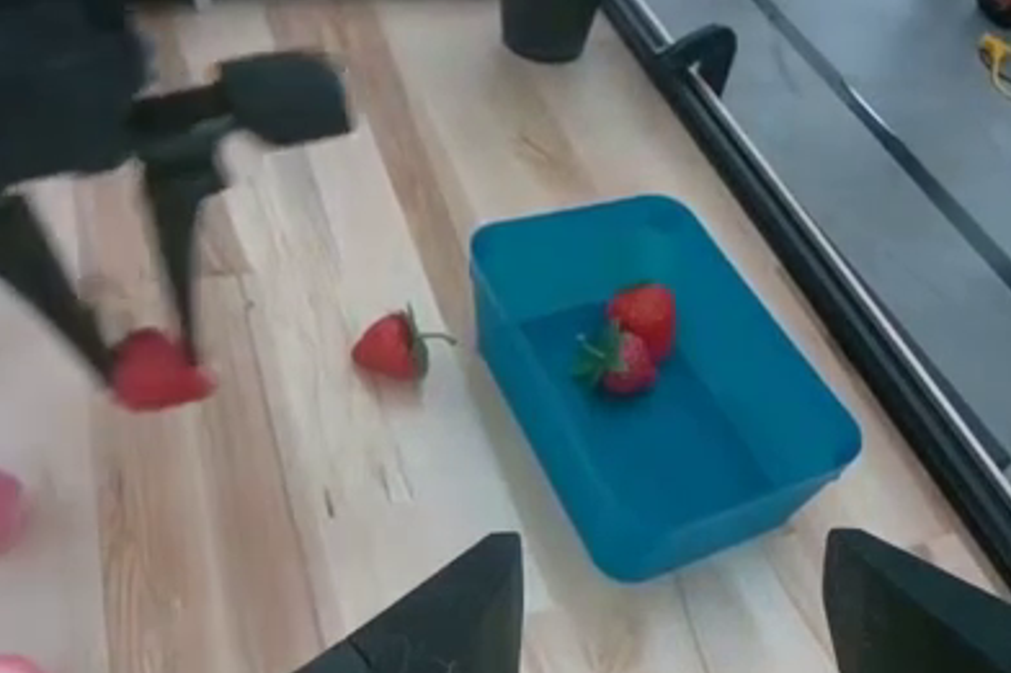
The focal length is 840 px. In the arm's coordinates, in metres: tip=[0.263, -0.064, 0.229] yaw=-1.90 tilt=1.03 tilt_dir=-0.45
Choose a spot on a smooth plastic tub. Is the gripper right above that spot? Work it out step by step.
Smooth plastic tub: at (687, 465)
Spot straight below the gripper: below the image
Error right in the image ≈ 0.086 m
Error up in the image ≈ 0.191 m
Image right, in the arm's axes = (cos(yaw), sin(yaw)) = (cos(-1.90), sin(-1.90)) = (-0.323, -0.946)
Image up, in the arm's axes = (-sin(yaw), cos(yaw)) = (0.946, -0.323)
Move = error right × image right + error up × image up = 0.086 × (-0.323, -0.946) + 0.191 × (0.946, -0.323) = (0.153, -0.143) m
New position = tip + move = (0.263, -0.064) + (0.153, -0.143) = (0.416, -0.207) m
Distance to move = √(0.153² + (-0.143)²) = 0.209 m
Lined up (within 0.02 m)? 0.209 ≥ 0.02, so no
